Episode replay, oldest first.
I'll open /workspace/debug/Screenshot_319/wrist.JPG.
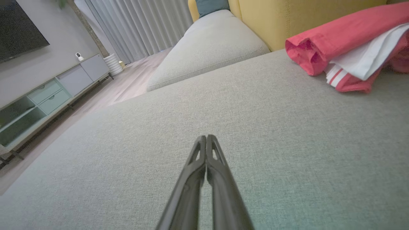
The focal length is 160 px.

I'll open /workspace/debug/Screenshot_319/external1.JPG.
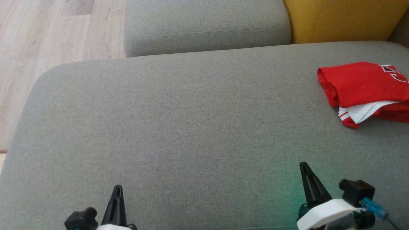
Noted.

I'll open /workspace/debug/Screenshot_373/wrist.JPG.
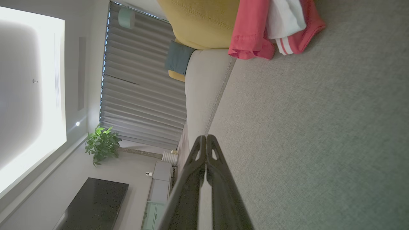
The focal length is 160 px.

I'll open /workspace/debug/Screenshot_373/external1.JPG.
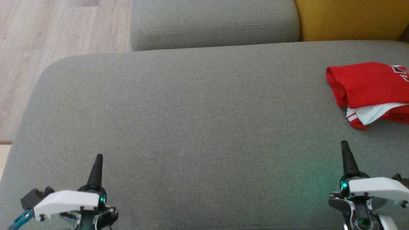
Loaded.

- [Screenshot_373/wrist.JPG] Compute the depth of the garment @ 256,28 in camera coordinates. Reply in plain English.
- The camera is 17.5 cm from the garment @ 256,28.
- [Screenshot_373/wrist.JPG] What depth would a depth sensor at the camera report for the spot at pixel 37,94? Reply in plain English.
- Around 239.1 cm.
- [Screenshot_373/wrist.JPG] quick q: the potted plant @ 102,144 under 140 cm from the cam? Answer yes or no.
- no
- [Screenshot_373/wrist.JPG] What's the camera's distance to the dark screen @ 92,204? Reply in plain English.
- The depth is 238.9 cm.
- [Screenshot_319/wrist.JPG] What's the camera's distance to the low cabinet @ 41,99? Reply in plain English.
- Its depth is about 175.3 cm.
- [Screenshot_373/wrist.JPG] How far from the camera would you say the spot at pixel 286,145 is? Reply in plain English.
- Close to 16.9 cm.
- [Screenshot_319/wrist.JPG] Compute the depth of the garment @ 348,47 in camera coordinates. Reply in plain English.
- Maybe 18.4 cm.
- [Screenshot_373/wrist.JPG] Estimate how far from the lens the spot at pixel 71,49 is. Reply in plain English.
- Depth: 268.9 cm.
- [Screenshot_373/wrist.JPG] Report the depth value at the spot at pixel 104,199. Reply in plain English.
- I'd say 251.3 cm.
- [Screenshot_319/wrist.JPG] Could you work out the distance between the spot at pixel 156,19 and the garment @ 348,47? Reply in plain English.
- I get 389.4 cm.
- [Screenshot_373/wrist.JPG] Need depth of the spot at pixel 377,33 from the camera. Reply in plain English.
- Around 10.9 cm.
